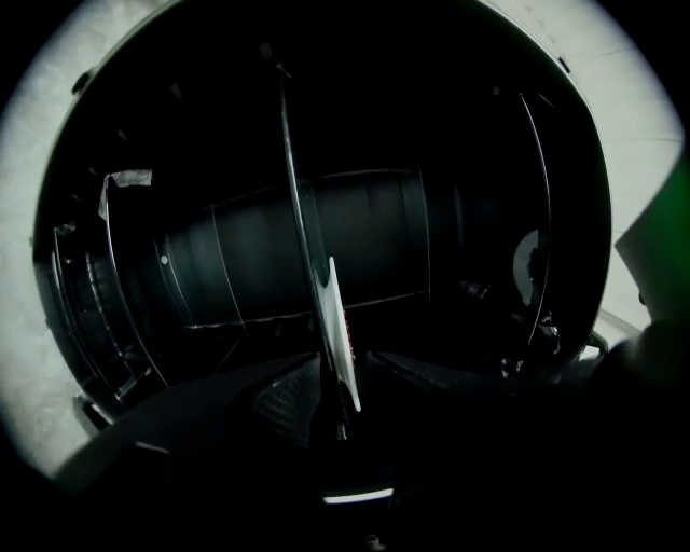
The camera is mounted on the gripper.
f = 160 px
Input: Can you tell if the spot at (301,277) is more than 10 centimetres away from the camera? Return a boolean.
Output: True
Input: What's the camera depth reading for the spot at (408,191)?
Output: 30.5 centimetres.
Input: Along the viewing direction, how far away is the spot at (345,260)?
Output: 33.4 centimetres.
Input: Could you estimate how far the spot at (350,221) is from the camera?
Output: 31.5 centimetres.
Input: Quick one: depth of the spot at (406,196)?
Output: 30.8 centimetres.
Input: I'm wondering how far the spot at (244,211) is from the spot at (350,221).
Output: 21.9 centimetres.
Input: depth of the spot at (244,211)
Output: 28.9 centimetres.
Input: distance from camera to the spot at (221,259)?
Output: 30.9 centimetres.
